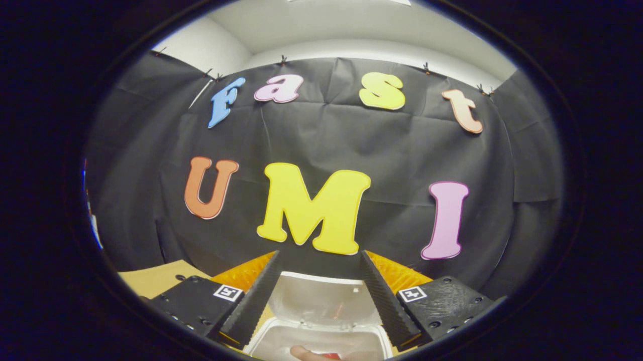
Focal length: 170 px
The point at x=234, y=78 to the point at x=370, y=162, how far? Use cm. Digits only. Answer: 95.1
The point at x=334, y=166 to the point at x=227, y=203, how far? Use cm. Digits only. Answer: 42.3
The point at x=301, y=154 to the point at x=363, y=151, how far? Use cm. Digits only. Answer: 20.5
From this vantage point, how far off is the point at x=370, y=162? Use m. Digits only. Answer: 0.492
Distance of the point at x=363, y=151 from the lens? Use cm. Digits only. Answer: 50.2
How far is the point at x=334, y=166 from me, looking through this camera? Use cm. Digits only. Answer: 50.2
